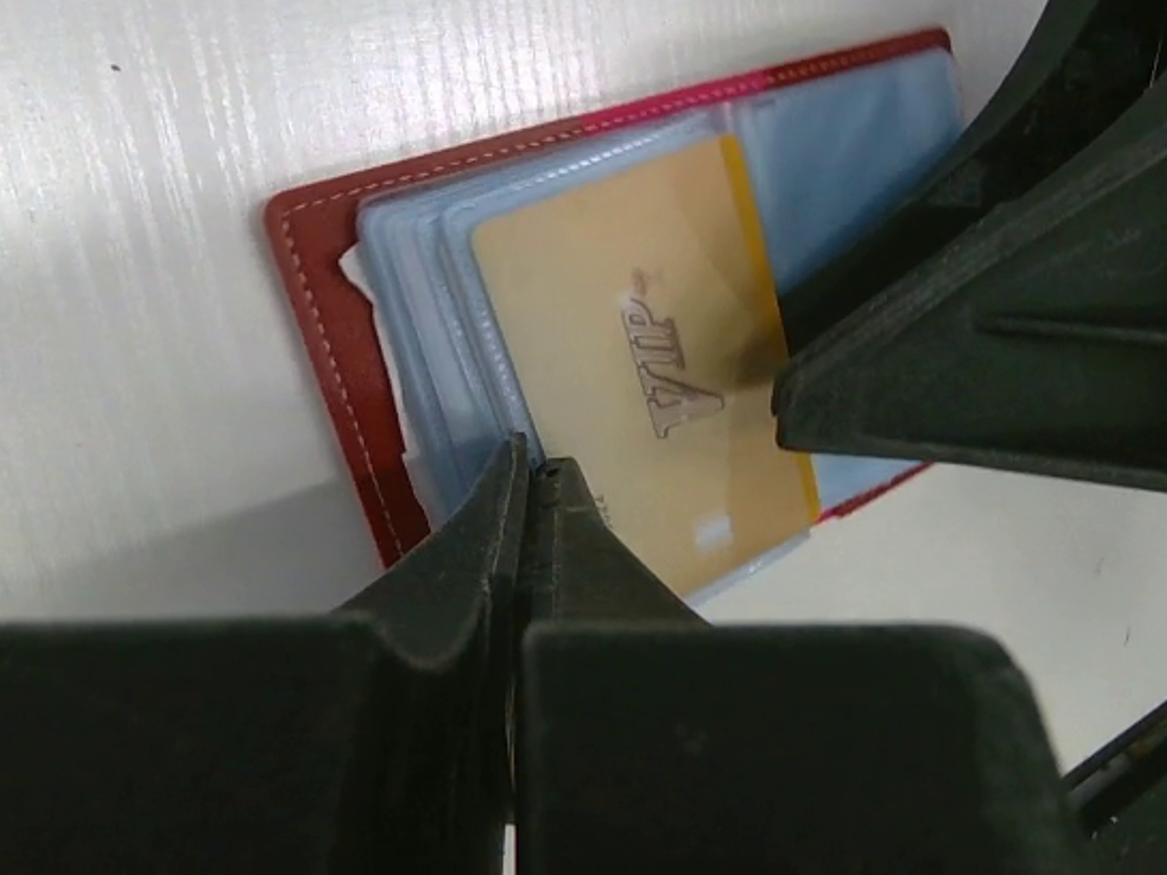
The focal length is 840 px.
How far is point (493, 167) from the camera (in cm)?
14.9
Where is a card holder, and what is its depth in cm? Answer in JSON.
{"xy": [823, 180], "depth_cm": 17.6}
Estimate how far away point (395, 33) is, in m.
0.14
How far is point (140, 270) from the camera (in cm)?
12.8
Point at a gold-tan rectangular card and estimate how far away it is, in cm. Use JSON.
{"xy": [628, 281], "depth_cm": 15.4}
